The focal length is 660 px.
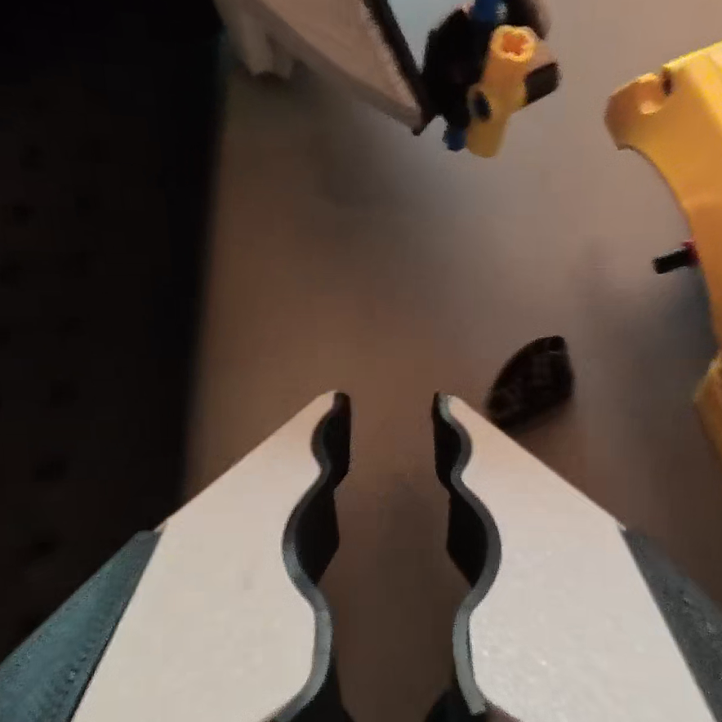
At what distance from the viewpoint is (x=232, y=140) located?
0.794 ft

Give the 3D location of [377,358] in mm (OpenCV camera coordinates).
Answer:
(5, 1, 188)

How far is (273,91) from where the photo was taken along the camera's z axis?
0.809 ft

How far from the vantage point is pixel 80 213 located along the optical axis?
0.218m

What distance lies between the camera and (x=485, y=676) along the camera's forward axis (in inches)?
2.65

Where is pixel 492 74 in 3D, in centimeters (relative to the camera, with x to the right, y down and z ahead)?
(2.3, -4.8, 12.4)

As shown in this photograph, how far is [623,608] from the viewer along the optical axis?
76mm

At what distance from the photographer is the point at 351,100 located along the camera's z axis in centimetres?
23.4

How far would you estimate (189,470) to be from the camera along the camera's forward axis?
0.620ft

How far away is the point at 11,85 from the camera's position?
252 mm

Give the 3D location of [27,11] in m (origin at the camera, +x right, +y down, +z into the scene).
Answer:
(-0.117, -0.119, 0.268)

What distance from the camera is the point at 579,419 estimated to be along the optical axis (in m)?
0.164
